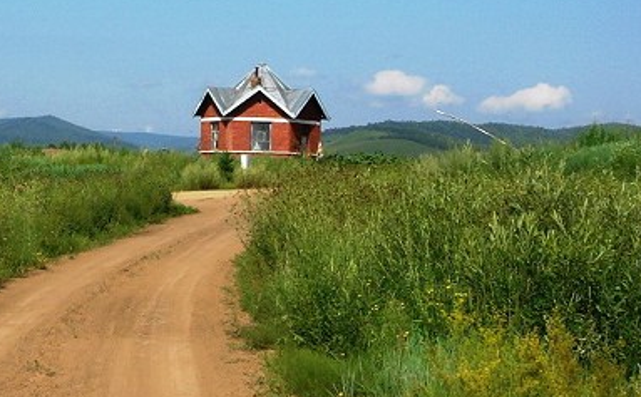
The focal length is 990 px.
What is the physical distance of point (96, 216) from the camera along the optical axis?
24077 millimetres

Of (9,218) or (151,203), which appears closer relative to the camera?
(9,218)

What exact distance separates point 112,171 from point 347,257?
2423 cm

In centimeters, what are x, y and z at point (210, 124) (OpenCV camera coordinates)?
(-701, -465, 6261)

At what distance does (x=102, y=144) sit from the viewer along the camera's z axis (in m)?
54.0

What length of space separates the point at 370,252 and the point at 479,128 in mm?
9321

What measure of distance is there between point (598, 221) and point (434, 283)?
1.71 metres

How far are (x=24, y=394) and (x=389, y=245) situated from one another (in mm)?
4149

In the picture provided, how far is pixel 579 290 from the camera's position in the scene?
868 centimetres

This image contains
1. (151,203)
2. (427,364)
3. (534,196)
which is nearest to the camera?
(427,364)

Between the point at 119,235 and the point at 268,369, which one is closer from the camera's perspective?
the point at 268,369

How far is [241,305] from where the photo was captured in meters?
14.6

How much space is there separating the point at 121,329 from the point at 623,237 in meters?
6.74

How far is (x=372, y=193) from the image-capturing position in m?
16.0

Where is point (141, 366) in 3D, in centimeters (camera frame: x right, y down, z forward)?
(-197, 184, 1096)

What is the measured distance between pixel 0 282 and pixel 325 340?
796 cm

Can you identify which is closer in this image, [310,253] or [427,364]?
[427,364]

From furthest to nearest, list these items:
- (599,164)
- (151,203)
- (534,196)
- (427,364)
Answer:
(151,203)
(599,164)
(534,196)
(427,364)

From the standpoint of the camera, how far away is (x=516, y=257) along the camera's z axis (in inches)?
351

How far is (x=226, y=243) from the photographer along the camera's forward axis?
22667 mm

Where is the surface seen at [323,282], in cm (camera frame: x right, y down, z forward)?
(3, 88, 1064)

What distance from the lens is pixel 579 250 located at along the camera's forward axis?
8.66 m

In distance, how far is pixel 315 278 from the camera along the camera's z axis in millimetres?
11013
